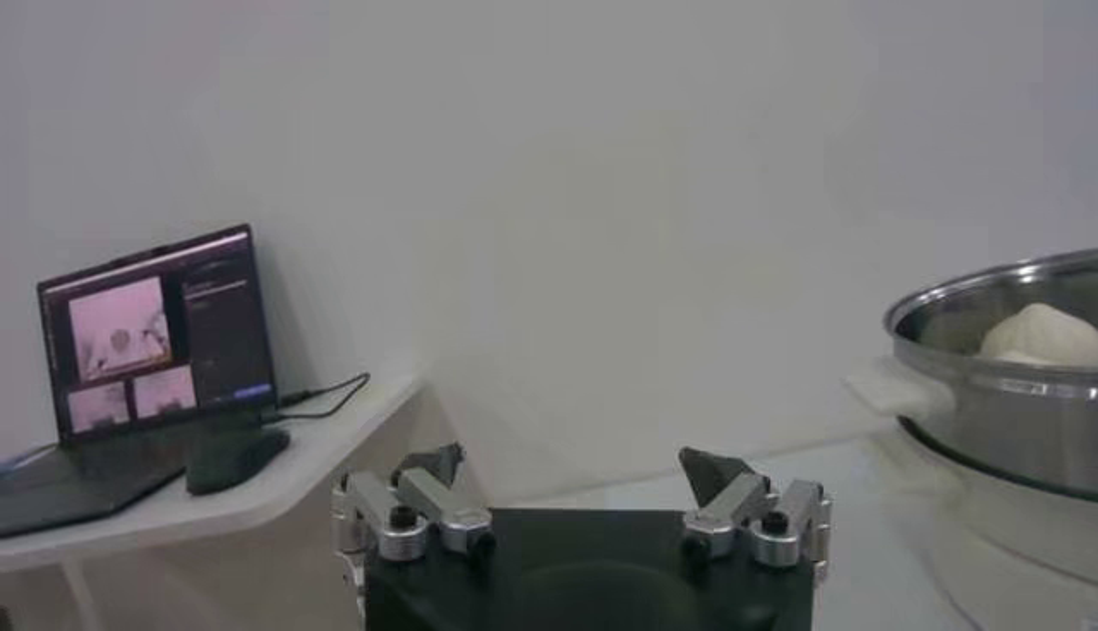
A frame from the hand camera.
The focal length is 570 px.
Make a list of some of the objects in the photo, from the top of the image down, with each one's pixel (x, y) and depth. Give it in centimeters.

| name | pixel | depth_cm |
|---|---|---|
| black laptop | [146, 352] | 79.1 |
| metal steamer pot | [1033, 426] | 30.6 |
| black computer mouse | [223, 460] | 50.9 |

